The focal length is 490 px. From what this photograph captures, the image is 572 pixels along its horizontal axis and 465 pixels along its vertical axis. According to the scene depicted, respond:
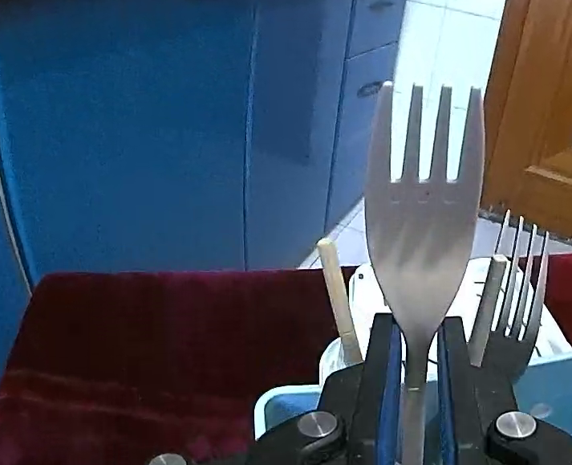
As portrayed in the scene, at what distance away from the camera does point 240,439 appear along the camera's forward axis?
0.277 metres

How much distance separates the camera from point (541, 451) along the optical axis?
0.216 feet

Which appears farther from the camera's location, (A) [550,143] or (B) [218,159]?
(A) [550,143]

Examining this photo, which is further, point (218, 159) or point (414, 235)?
point (218, 159)

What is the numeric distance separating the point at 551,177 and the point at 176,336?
4.467 feet

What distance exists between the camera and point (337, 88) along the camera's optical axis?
3.737 ft

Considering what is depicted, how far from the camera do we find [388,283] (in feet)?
0.372

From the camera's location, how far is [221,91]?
761 mm

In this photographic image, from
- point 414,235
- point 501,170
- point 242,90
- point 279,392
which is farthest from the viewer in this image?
point 501,170

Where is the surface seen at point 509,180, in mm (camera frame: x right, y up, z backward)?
(700, 164, -1439)

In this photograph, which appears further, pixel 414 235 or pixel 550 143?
pixel 550 143

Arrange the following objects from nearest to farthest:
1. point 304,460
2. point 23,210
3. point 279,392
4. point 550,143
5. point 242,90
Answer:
point 304,460, point 279,392, point 23,210, point 242,90, point 550,143

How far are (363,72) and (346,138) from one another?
18.2cm

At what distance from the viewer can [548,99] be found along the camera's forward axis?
49.33 inches

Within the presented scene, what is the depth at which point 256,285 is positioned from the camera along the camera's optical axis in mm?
394

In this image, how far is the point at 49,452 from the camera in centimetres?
25.7

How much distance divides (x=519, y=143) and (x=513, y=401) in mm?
1474

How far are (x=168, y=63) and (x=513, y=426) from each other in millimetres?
646

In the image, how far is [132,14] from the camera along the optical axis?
0.540 m

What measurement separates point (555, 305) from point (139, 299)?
0.343 meters

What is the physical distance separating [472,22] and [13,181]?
1280 millimetres

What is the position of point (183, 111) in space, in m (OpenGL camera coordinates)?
(-0.155, 0.170, -0.696)

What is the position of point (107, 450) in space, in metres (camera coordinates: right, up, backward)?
(-0.115, -0.128, -0.264)
